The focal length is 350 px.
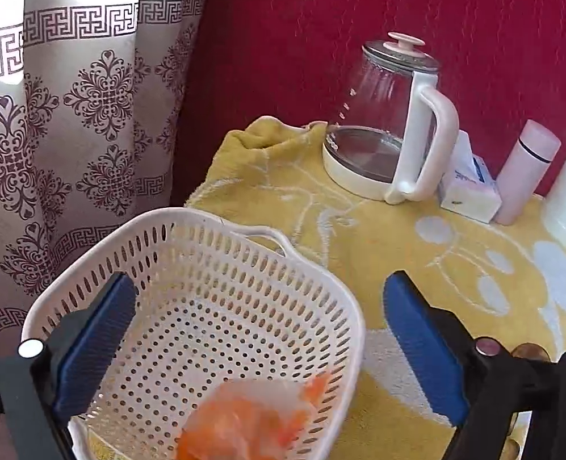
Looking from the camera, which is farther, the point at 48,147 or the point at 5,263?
the point at 48,147

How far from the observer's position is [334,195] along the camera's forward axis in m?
0.441

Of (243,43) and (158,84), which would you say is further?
(243,43)

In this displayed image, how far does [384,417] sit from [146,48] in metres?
0.685

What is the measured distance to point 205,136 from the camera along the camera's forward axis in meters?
0.918

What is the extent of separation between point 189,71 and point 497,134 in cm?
84.2

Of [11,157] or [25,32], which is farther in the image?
[25,32]

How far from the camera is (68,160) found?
48.9 centimetres

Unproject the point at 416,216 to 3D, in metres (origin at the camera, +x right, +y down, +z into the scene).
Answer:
(0.177, -0.015, 0.440)

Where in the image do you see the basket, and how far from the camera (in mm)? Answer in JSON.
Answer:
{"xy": [198, 350], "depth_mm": 240}

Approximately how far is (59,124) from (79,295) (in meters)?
0.400

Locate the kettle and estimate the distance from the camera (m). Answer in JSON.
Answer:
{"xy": [391, 117], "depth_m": 0.401}

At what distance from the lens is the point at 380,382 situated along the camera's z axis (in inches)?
9.93

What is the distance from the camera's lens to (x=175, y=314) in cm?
25.6

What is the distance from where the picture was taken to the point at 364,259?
352 millimetres

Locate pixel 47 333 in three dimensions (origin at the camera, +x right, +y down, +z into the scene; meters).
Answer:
(-0.124, 0.061, 0.152)

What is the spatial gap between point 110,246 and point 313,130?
14.69 inches

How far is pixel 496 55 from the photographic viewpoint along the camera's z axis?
0.686 meters

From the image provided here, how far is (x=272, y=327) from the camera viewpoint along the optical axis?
263 millimetres
